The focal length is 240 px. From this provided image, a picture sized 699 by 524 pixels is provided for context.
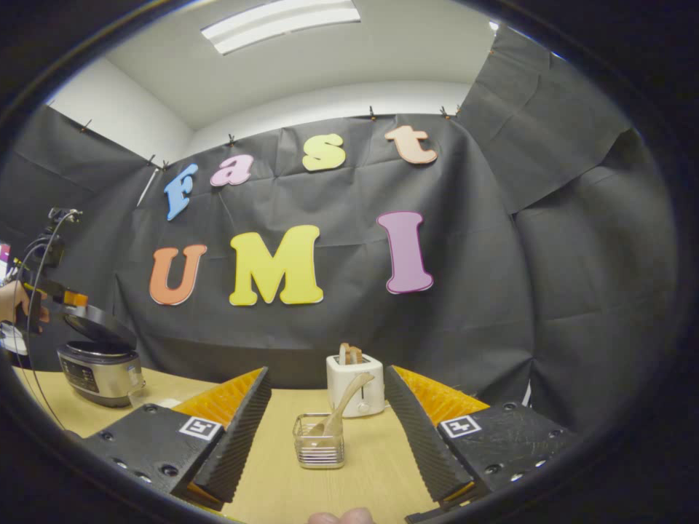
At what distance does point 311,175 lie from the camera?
93.9 cm

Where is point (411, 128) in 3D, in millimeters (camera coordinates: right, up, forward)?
(318, 738, 968)

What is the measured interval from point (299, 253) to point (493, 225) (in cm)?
70.7

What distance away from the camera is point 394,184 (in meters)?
0.88

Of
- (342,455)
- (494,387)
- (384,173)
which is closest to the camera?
(342,455)

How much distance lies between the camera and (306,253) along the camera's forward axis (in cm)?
82.4

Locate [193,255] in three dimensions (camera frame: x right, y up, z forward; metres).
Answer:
(-0.656, 0.046, 0.860)

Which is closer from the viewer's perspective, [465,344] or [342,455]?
[342,455]

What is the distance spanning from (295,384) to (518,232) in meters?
0.97

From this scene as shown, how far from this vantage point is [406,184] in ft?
2.85

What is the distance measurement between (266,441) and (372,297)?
1.830 ft

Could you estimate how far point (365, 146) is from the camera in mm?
974

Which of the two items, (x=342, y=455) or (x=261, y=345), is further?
(x=261, y=345)

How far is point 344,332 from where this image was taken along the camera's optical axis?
28.56 inches

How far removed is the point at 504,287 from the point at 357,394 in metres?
0.60

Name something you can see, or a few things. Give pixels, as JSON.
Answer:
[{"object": "clear chopstick holder", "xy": [318, 442]}, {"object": "wooden spoon", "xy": [341, 407]}, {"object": "rice cooker", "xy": [101, 360]}]

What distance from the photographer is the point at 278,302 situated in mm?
775

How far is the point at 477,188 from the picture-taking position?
0.80 metres
